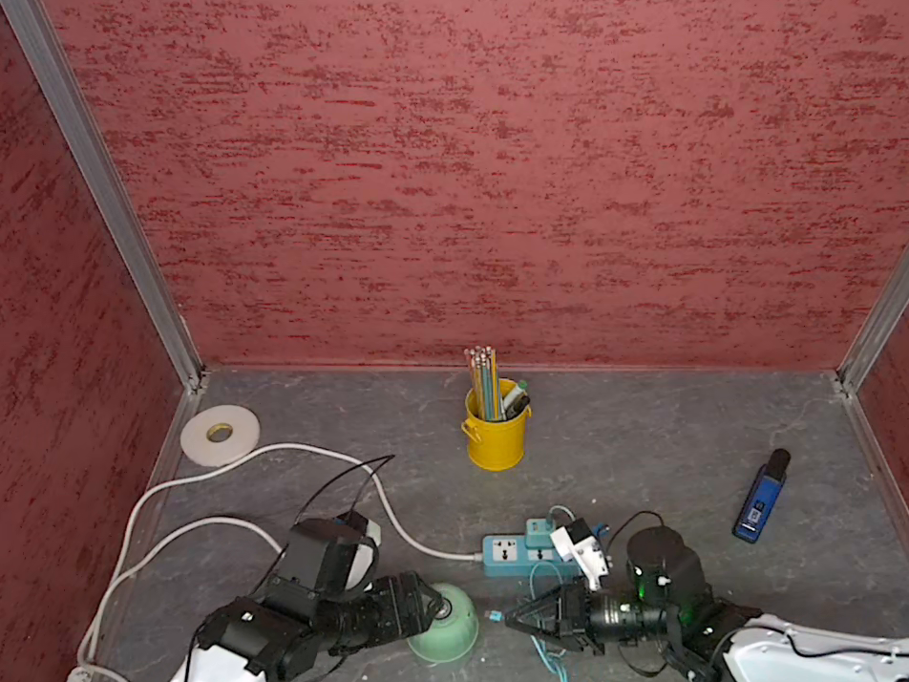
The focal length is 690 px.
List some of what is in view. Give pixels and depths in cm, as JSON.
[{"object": "white tape roll", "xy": [210, 442], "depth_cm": 112.5}, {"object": "pencils bundle in bucket", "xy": [486, 409], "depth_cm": 104.2}]
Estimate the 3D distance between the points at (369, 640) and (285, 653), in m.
0.161
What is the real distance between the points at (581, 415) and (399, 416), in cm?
30.7
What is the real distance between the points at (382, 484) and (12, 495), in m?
0.469
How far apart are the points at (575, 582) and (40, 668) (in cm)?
67.7
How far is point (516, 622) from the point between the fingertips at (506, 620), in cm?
1.5
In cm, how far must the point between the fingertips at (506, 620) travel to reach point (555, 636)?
7.1
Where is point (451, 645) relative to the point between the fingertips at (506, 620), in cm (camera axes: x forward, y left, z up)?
1.9, 6.5, -3.4
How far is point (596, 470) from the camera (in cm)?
110.4
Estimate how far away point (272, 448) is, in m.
1.110
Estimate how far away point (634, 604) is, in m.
0.731
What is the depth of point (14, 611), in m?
0.815
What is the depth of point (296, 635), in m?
0.577
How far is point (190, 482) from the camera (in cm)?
107.7
